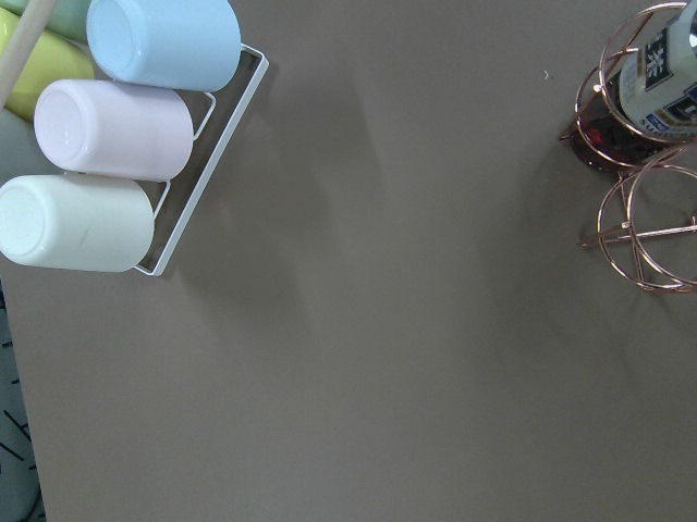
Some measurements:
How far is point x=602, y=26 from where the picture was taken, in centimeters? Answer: 42 centimeters
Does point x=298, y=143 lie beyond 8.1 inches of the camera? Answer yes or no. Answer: Yes
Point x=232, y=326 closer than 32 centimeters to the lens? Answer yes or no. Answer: No
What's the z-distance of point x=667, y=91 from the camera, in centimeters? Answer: 27 centimeters
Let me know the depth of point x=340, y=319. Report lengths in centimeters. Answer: 44 centimeters
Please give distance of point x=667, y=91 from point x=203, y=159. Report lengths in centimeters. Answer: 37 centimeters
